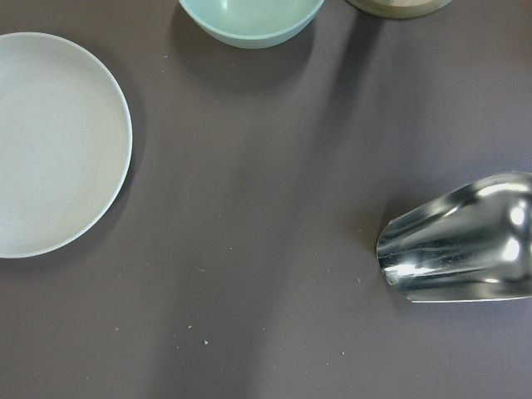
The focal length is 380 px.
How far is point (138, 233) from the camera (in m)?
0.347
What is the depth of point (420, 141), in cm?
34.8
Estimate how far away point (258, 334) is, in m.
0.335
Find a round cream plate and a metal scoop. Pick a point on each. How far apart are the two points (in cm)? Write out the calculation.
Round cream plate: at (50, 140), depth ≈ 35.6 cm
Metal scoop: at (465, 242), depth ≈ 32.1 cm
Offset in the image plane ≈ 37.8 cm
Depth offset = 35.6 - 32.1 = 3.5 cm
Straight-line distance = sqrt(offset in the image plane^2 + depth offset^2) = sqrt(37.8^2 + 3.5^2) = 38.0 cm
